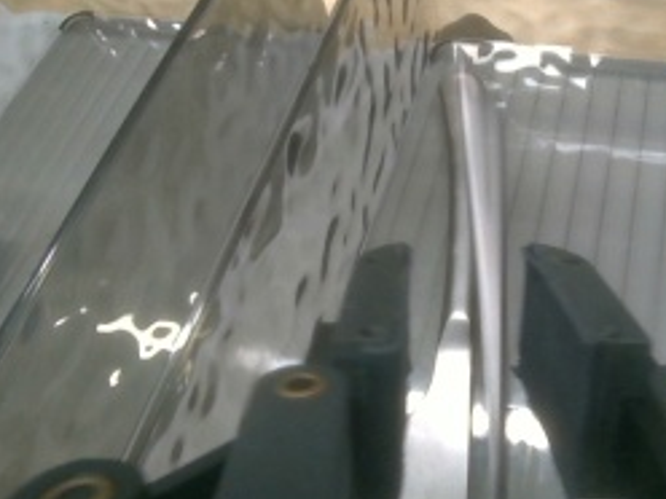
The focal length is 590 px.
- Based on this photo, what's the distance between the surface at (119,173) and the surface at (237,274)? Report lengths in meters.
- Around 0.046 meters, point to point.
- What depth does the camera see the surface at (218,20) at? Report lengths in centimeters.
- 18.7 centimeters from the camera.
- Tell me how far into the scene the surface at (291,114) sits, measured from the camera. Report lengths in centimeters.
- Its depth is about 15.2 centimeters.
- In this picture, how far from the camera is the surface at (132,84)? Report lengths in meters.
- Estimated at 0.284 meters.
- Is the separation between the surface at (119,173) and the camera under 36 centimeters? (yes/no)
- Yes
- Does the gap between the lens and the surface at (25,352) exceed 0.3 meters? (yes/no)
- No
